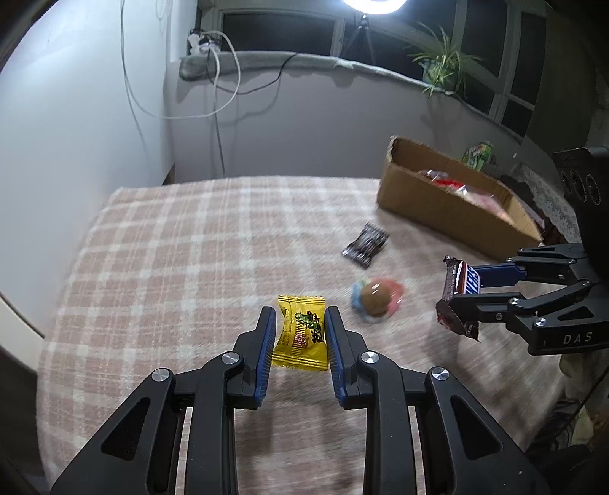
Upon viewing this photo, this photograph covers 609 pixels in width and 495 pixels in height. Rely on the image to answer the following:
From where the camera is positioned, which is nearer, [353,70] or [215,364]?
[215,364]

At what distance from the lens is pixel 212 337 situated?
14.8 cm

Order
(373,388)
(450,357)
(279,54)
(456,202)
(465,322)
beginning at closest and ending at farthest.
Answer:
(373,388)
(465,322)
(450,357)
(456,202)
(279,54)

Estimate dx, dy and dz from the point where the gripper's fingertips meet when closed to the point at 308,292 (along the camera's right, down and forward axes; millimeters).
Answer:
(6, -4, 56)

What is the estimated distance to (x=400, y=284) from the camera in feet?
0.613

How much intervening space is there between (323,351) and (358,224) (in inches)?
7.09

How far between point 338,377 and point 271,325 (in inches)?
1.73

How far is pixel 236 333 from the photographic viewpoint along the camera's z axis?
6.02 inches

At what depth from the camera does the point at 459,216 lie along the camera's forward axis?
0.761 ft

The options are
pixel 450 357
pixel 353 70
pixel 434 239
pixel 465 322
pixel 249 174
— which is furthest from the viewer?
pixel 249 174

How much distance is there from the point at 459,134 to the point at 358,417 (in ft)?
3.333

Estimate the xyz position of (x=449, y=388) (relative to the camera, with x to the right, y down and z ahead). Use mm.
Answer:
(48, 43, 55)

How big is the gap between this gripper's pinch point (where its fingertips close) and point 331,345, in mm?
43

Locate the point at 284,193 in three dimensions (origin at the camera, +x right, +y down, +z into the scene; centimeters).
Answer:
(-1.9, -7.3, 28.1)

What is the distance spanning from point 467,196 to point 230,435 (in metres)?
0.364

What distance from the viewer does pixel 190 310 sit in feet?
0.526

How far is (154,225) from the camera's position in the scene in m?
0.221

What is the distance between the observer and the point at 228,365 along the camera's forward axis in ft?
0.237

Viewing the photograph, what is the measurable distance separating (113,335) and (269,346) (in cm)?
14.0

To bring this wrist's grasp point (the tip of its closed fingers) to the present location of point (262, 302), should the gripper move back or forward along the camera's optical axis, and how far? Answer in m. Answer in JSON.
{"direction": "forward", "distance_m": 0.044}

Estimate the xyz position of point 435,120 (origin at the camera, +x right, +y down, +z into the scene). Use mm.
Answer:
(490, -482, 644)

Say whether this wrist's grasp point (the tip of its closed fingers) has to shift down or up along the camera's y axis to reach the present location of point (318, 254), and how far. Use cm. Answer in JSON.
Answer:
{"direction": "up", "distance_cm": 3.4}

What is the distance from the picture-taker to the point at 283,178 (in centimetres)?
30.8

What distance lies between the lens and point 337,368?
2.95 inches

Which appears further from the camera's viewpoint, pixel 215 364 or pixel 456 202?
pixel 456 202

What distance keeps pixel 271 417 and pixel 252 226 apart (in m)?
0.175

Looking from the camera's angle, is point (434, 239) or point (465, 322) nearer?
point (465, 322)
